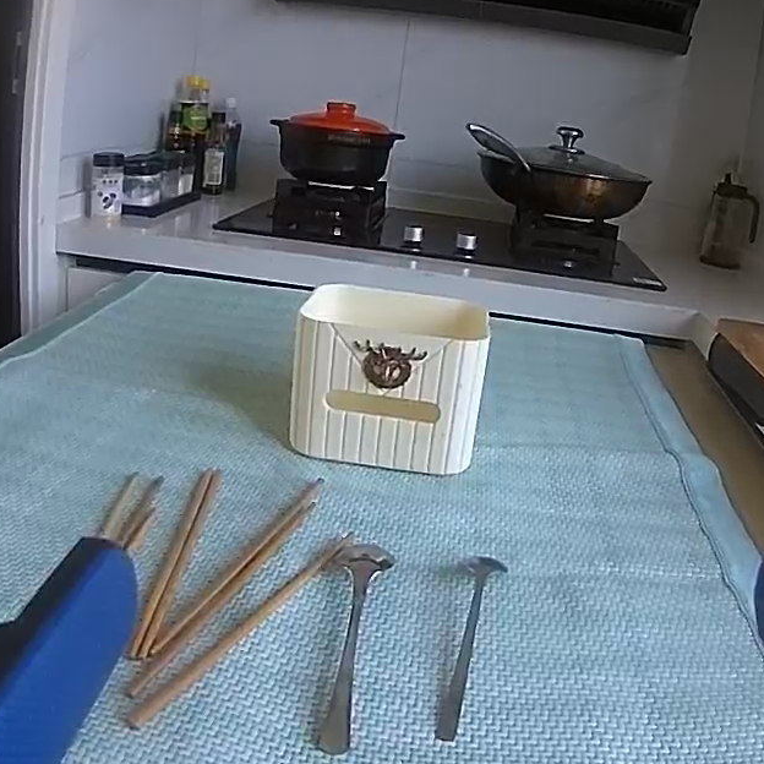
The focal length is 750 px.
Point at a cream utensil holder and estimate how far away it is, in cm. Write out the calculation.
Position in the image: (389, 370)
Edges: (293, 366), (480, 391)
Apparent span = sqrt((480 - 293)**2 + (391 - 366)**2) = 189 px
Real span ~ 15.8 cm
Depth = focal length * real span / apparent span = 750 * 15.8 / 189 = 62.7 cm
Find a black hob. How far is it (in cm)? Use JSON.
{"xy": [342, 216], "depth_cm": 134.9}
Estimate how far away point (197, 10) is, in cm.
154.2
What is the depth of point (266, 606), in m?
0.432
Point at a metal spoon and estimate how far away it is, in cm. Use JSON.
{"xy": [363, 557], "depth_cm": 50.3}
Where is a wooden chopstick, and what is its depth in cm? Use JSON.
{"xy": [198, 669], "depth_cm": 37.1}
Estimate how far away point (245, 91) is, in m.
1.612
